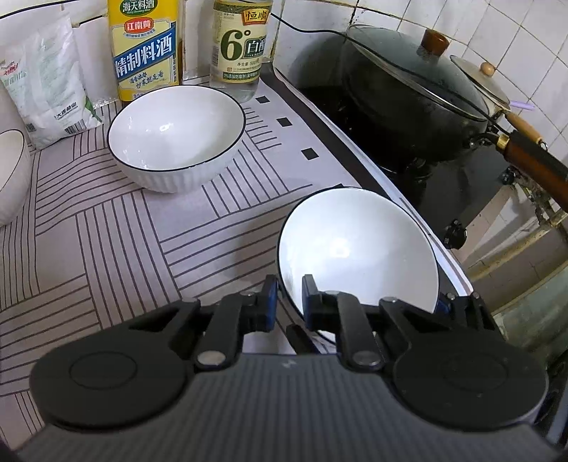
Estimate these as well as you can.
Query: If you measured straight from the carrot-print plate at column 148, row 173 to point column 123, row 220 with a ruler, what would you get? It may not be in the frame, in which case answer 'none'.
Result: none
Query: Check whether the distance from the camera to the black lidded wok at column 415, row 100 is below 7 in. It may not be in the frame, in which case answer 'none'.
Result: no
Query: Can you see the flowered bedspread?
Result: no
